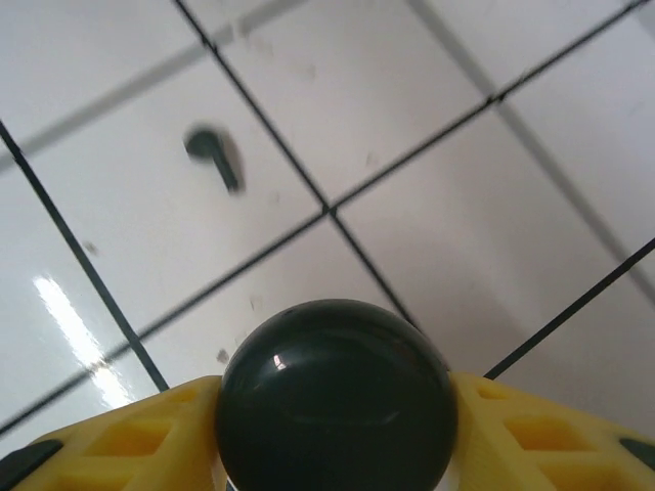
Operator: Range to the black earbud at (215,159)? Roughly is fine.
Robot: 178 millimetres
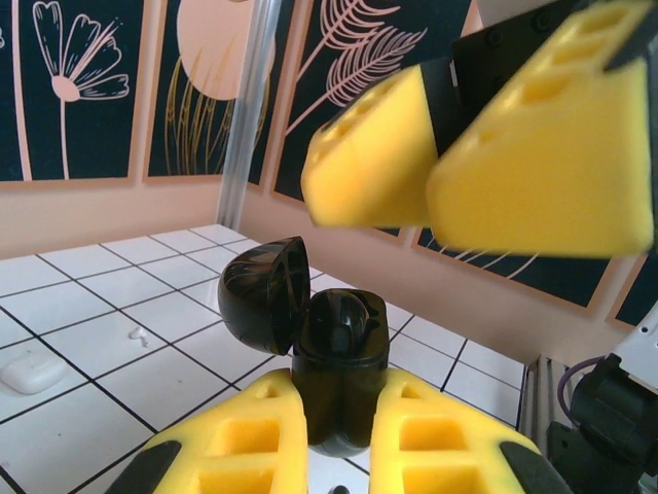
Operator: Range to the black charging case at (339,360)? Roughly is fine.
Robot: 77 millimetres
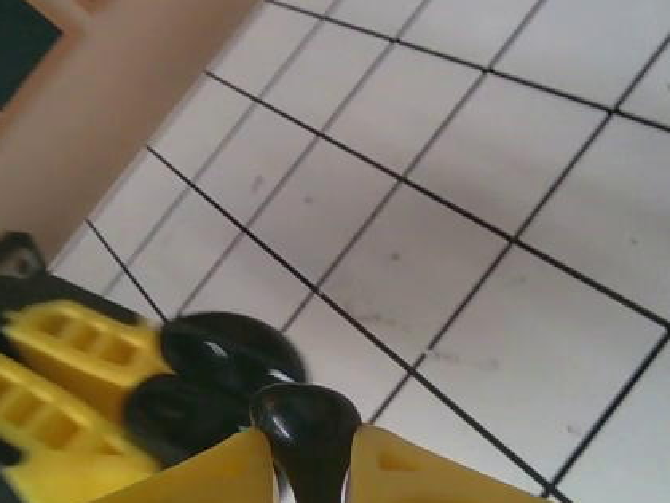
Operator: Range to the earbud at (308,431)? Roughly is fine.
Robot: 88 millimetres
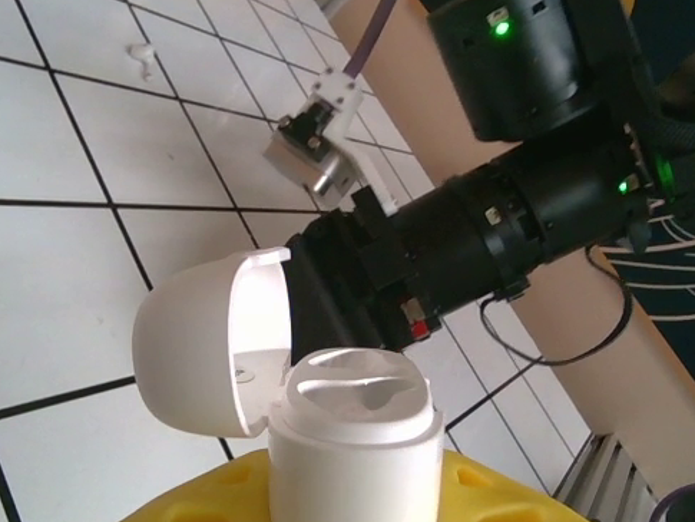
Operator: Range to the point at (278,511)? Roughly is fine.
Robot: 64 millimetres
